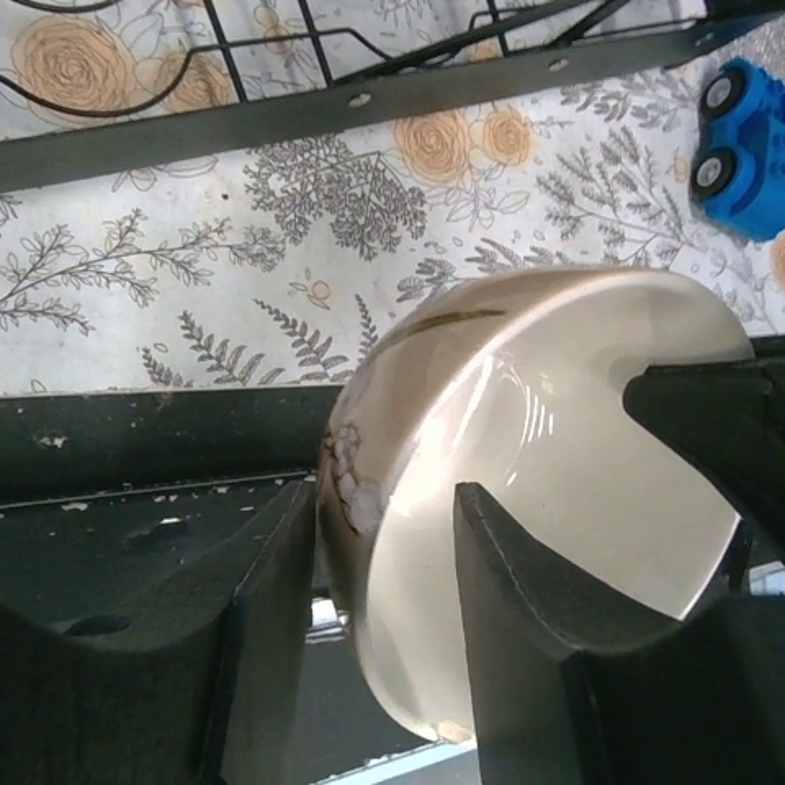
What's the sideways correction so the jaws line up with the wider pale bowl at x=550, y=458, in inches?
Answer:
Best guess: 1.8 inches right.
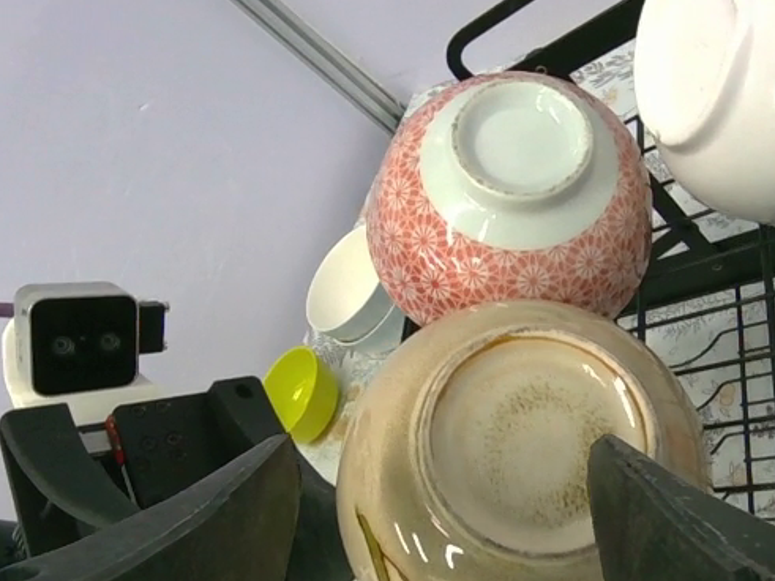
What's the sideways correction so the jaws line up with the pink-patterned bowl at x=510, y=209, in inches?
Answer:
Best guess: 0.9 inches right.
